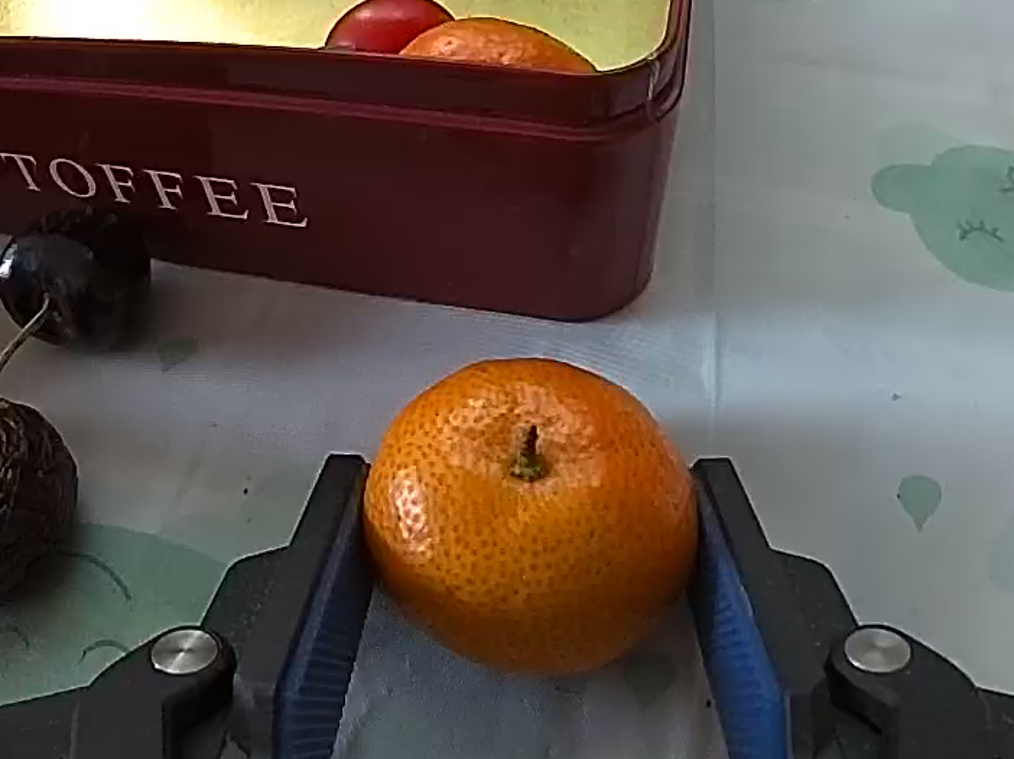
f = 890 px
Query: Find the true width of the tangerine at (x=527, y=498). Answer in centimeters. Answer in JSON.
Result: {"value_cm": 4.0}
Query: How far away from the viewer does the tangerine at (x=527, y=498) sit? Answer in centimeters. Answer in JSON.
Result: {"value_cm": 9.7}
